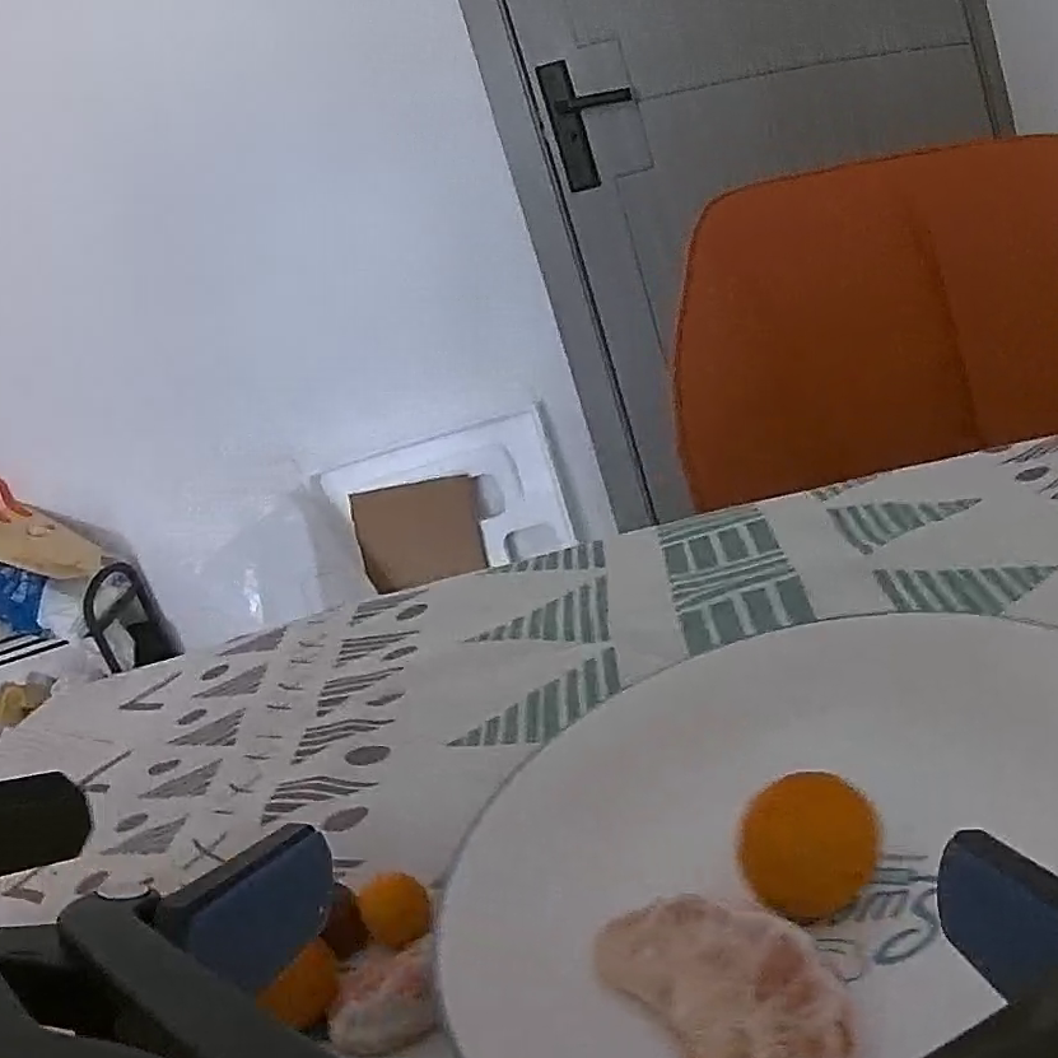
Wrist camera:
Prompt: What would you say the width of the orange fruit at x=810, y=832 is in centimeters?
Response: 3.8 cm

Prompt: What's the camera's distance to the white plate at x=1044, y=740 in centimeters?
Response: 25.2 cm

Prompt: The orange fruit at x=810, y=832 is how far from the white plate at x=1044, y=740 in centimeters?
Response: 7.6 cm

